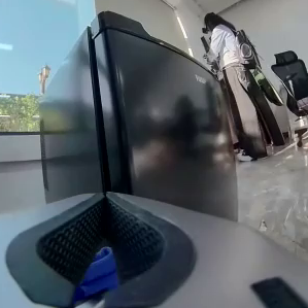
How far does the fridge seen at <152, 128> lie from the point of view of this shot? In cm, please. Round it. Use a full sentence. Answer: Measured from the camera, the fridge seen at <152, 128> is 18 cm away.
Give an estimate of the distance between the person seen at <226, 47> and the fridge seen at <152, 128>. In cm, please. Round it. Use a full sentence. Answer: Measured point to point, the person seen at <226, 47> and the fridge seen at <152, 128> are 180 cm apart.
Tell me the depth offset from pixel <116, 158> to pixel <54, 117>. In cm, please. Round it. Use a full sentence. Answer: The front-to-back separation from pixel <116, 158> back to pixel <54, 117> is 11 cm.
